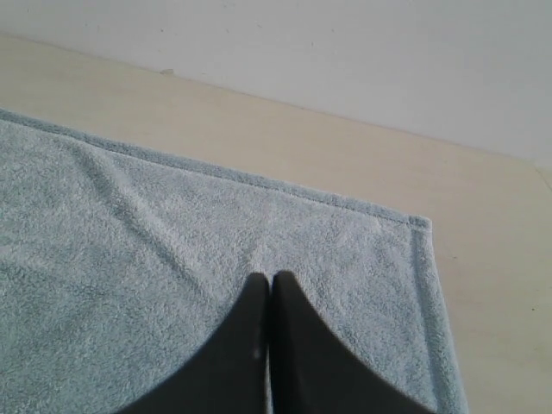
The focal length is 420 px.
Not the pixel distance, the real one: how far is the spot at (172, 388) from the spot at (450, 95)?
roughly 64.2 centimetres
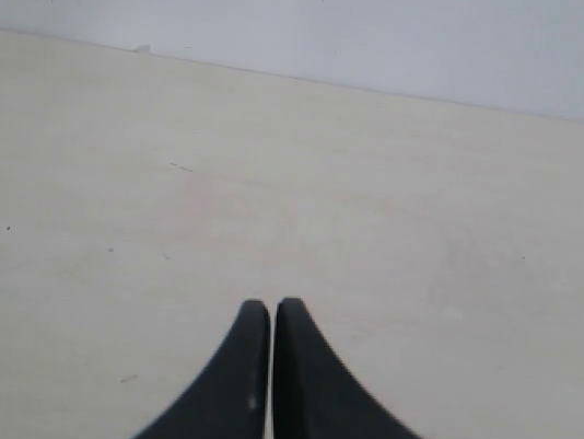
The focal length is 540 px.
Not the pixel distance, the real one: how far is the spot at (220, 38) from the spot at (488, 136)?
roughly 32.8 centimetres
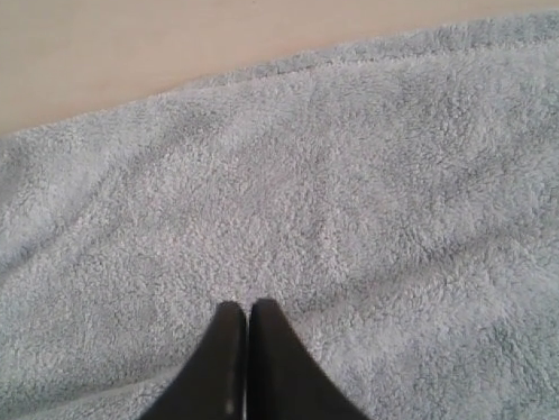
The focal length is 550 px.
Not the pixel distance, the real one: how far is the spot at (128, 408) from the spot at (193, 221)?
roughly 10.8 centimetres
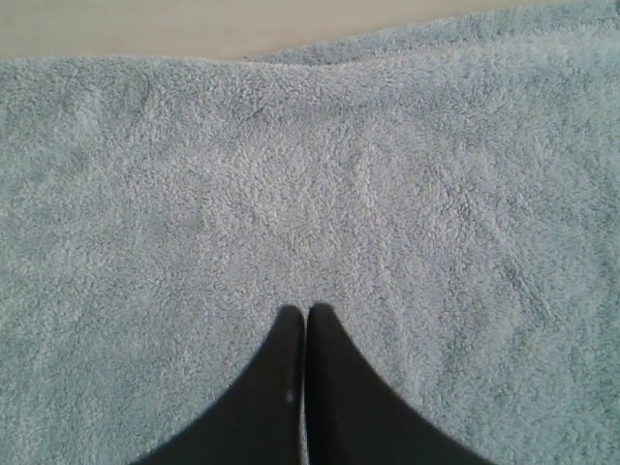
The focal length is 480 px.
Not the pixel distance, the real one: how far is the spot at (162, 292) from the spot at (523, 300)?
roughly 20.9 centimetres
